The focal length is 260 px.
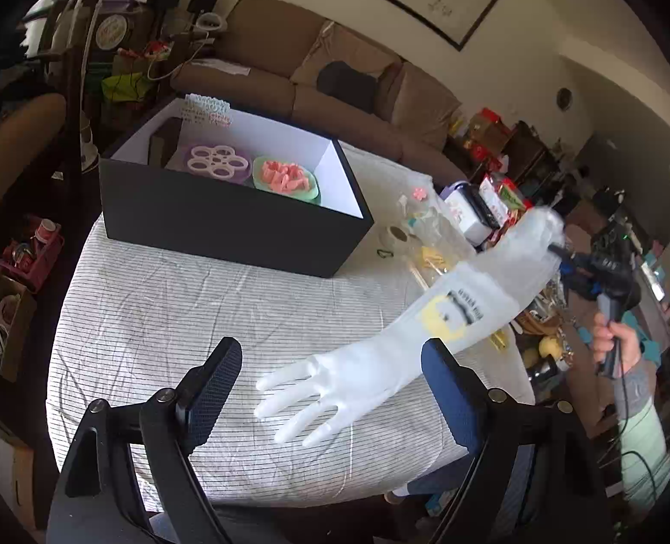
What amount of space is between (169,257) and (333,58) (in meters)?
1.59

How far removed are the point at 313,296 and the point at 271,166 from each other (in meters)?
0.28

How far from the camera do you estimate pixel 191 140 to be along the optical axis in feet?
1.38

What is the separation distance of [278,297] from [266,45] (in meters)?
1.63

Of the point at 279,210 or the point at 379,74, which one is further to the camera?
the point at 379,74

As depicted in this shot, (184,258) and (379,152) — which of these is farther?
(379,152)

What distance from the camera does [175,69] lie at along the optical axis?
0.76 meters

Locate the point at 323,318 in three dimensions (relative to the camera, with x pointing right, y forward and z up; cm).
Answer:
(-1.5, 34.2, -6.1)

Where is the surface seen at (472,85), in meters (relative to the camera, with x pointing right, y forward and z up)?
(1.240, 1.701, 1.660)

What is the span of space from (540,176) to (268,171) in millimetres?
3079

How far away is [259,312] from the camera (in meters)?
0.30

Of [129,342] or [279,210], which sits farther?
[279,210]

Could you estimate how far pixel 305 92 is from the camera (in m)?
1.18

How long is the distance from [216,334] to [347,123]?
123.5 centimetres

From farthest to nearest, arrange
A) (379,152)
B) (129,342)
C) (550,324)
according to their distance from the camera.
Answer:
1. (379,152)
2. (550,324)
3. (129,342)

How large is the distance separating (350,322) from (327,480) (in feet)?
0.69

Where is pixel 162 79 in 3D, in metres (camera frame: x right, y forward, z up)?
(-0.793, 0.785, 0.891)

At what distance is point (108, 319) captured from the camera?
7.75 inches

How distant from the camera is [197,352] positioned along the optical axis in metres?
0.23

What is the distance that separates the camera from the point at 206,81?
836 millimetres

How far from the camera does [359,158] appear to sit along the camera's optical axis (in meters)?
0.77

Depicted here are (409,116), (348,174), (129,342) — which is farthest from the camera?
(409,116)

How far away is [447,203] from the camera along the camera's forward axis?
82.5 cm
